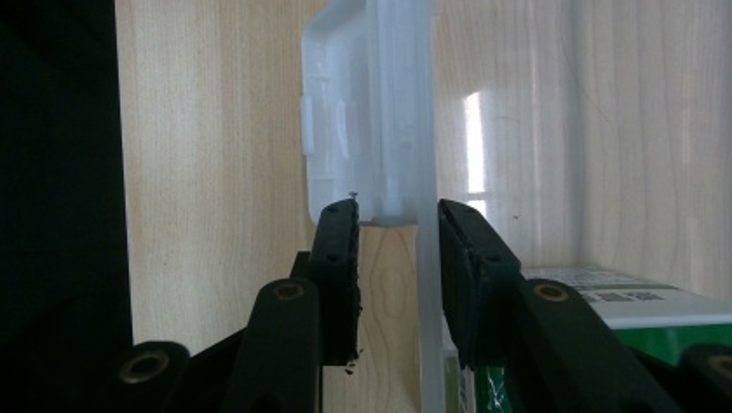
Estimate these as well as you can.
### Point (155,232) is how far from point (511,279)? (Unit: cm) Round it.
17

### Depth to point (244,190), please. (Unit: cm) Round it.
18

### how far is it point (508,182) to point (211,65)
(Unit: cm) Round it.
15

### From where this photo was taken, how far away is point (508,182)? (Unit: cm) Round it.
18

### What is the true 3D distance from point (603,37) to point (244,190)? (Unit: cm) Round it.
18

